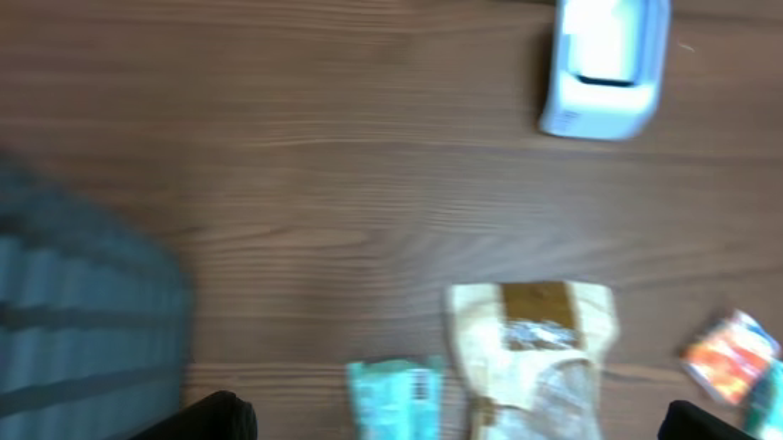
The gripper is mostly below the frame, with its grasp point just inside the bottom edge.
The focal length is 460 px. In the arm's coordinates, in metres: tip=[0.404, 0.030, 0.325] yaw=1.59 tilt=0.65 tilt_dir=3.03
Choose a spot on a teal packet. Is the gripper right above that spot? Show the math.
Teal packet: at (397, 385)
Where the gripper would land: (416, 361)
Offset right in the image ≈ -0.016 m
Offset up in the image ≈ -0.020 m
Image right, in the arm's axes = (cos(yaw), sin(yaw)) = (cos(1.59), sin(1.59)) = (-0.019, 1.000)
Image up, in the arm's axes = (-sin(yaw), cos(yaw)) = (-1.000, -0.019)
Move = offset right × image right + offset up × image up = -0.016 × (-0.019, 1.000) + (-0.020) × (-1.000, -0.019) = (0.020, -0.016) m
New position = tip + move = (0.404, 0.030) + (0.020, -0.016) = (0.424, 0.014) m
Length of the move = √(0.020² + (-0.016)²) = 0.026 m
Lined up (within 0.02 m)? 0.026 ≥ 0.02, so no
